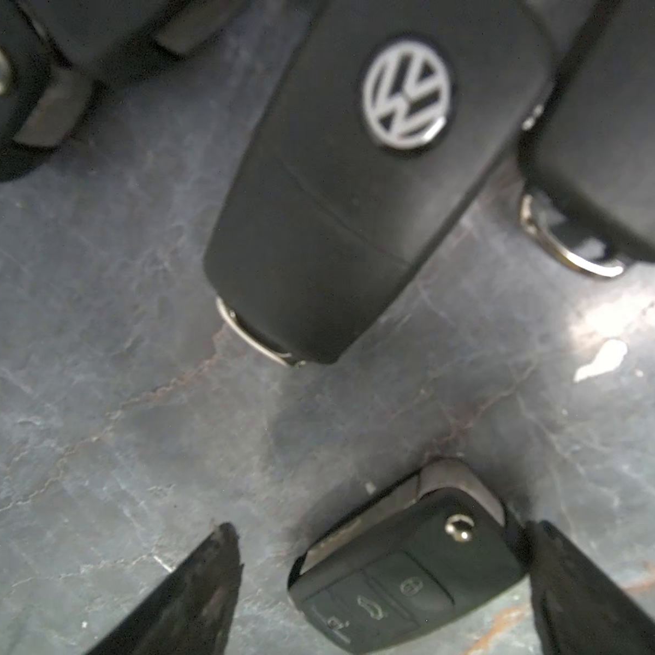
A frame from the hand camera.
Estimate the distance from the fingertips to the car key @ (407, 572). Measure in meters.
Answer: around 0.011 meters
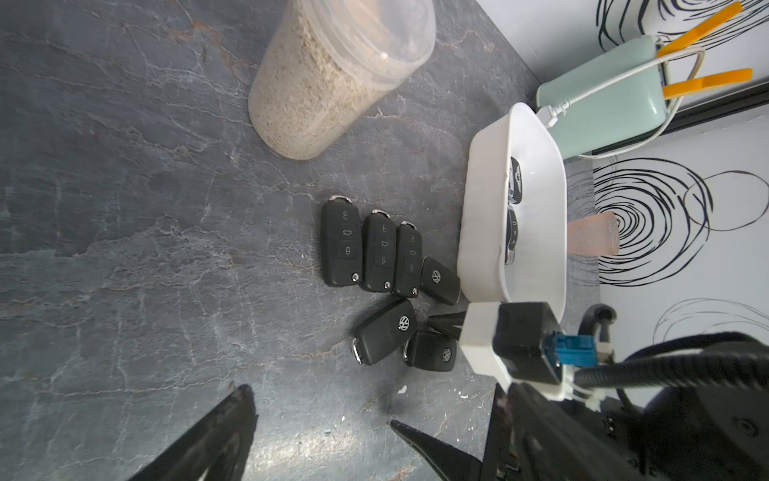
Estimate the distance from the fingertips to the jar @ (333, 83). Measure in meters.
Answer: around 0.130 meters
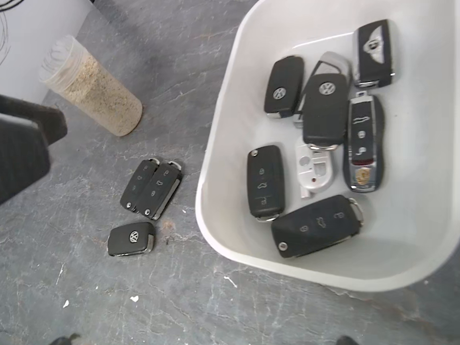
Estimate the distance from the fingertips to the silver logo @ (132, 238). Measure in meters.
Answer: around 0.224 meters
